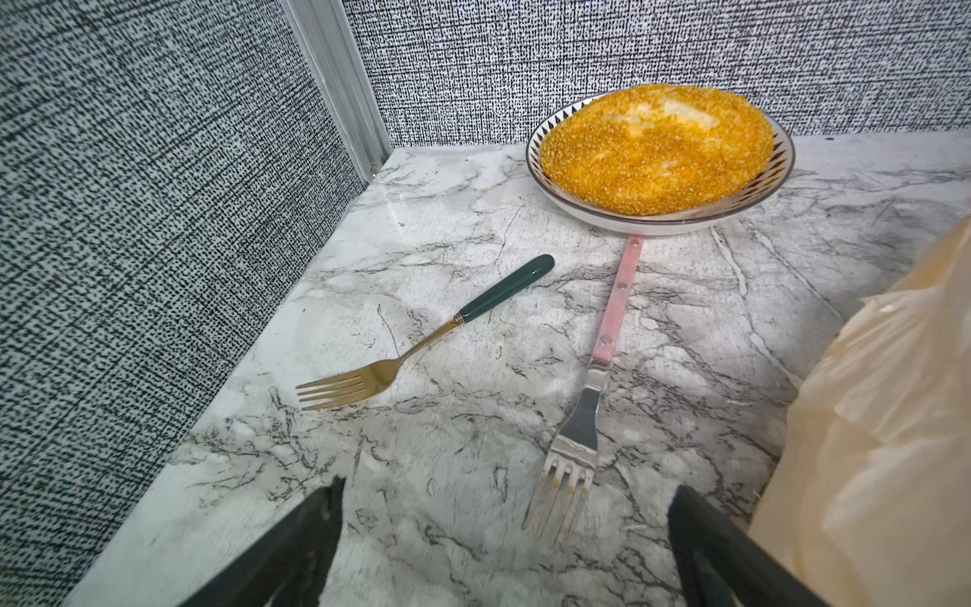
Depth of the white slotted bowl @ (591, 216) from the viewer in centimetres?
24.1

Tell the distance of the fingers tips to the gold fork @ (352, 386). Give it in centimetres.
15.3

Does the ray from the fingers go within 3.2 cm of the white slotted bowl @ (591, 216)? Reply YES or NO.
NO

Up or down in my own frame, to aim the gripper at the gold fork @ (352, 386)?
down

